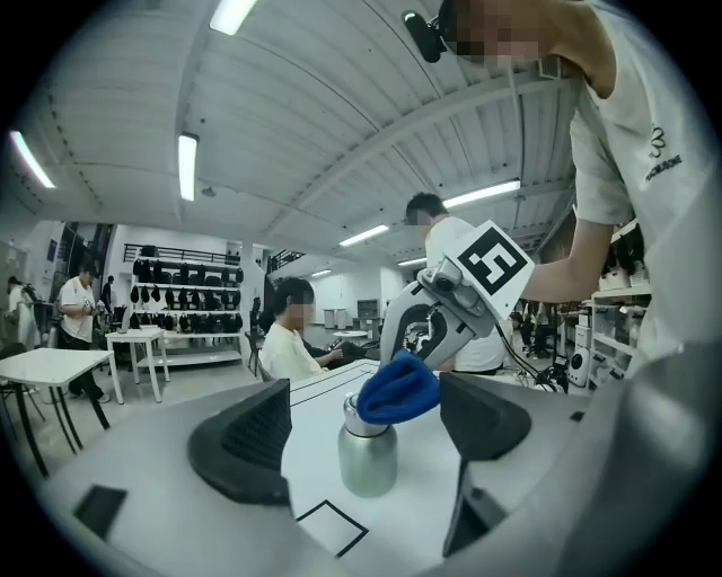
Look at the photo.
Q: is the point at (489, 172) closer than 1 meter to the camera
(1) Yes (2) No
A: 2
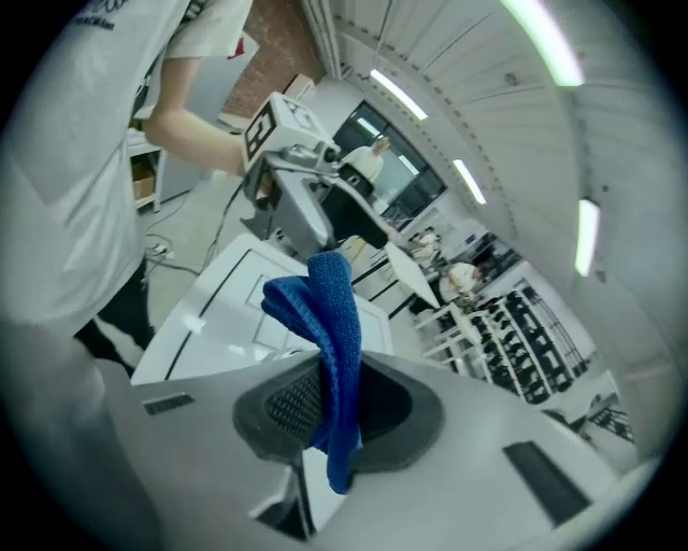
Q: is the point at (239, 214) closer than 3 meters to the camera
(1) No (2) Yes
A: 2
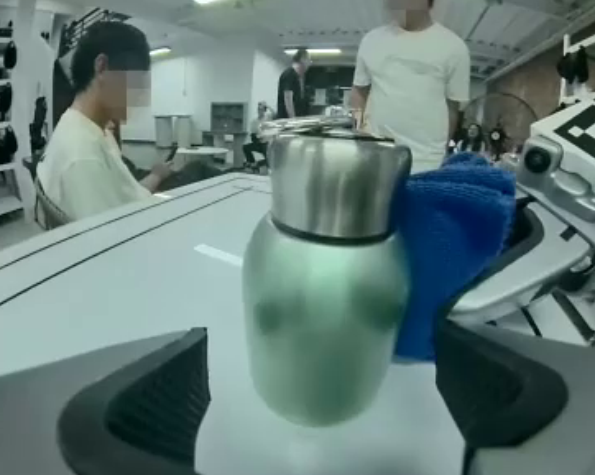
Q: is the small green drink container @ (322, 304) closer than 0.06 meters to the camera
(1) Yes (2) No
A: 2
